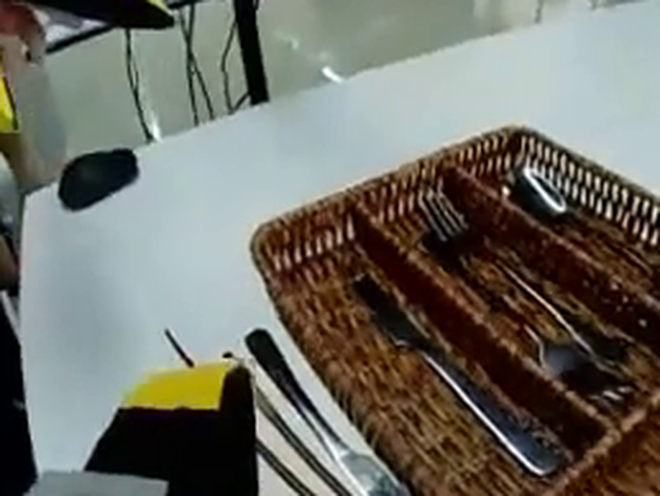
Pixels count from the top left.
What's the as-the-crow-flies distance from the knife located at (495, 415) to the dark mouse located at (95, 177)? 17.9 inches.
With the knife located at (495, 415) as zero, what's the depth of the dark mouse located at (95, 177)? 9.9 inches.
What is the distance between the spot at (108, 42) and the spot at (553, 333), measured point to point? 173.6 inches.
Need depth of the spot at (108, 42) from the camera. 154.3 inches.
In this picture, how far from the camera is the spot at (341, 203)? 15.9 inches.
